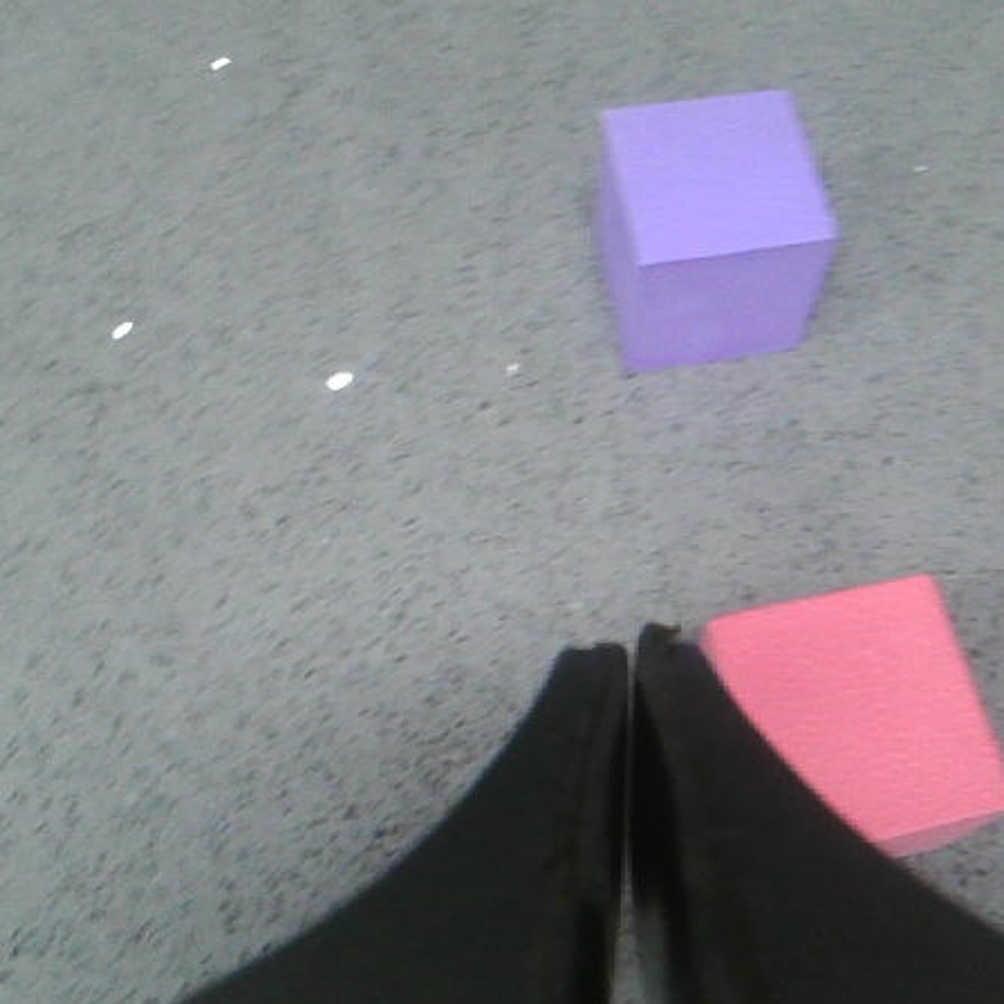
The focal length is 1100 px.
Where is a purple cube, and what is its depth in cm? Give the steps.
Location: (713, 211)
Endpoints: (699, 100), (733, 357)
Size in pixels = √((733 - 699)² + (357 - 100)²) = 259 px
Real size ≈ 8.3 cm
Depth = focal length · real size / size in pixels = 1100 · 8.3 / 259 = 35.3 cm
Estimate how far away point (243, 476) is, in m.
0.347
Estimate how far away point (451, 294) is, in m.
0.384
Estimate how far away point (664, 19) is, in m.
0.451
